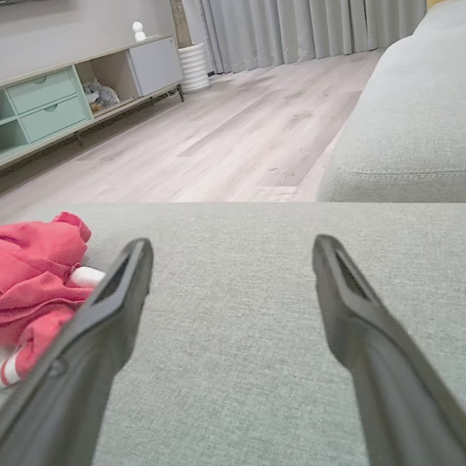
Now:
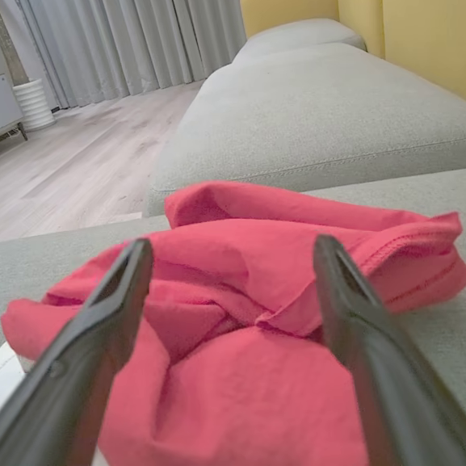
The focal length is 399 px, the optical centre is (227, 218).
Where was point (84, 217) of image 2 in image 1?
[234, 183]
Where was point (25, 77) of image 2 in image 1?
[189, 41]
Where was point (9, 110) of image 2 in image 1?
[172, 71]
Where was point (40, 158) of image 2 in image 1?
[195, 120]
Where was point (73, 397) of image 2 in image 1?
on the gripper
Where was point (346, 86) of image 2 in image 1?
out of view
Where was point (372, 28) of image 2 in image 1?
out of view
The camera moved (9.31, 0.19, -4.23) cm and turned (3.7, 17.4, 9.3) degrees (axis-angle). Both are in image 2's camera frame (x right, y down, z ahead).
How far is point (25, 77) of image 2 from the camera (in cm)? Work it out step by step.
In image 1: (189, 41)
Lens distortion: small
Corrected for the turn = (189, 41) rotated by (-3.7, -17.4, -9.3) degrees = (33, 76)
Parallax in x = 33 - 25 = 8 px, too small to triangulate
Estimated depth ≈ 315.4 cm
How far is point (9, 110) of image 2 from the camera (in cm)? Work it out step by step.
In image 1: (172, 71)
Lens distortion: small
Corrected for the turn = (172, 71) rotated by (-3.7, -17.4, -9.3) degrees = (18, 108)
Parallax in x = 18 - 9 = 9 px, too small to triangulate
Estimated depth ≈ 274.7 cm
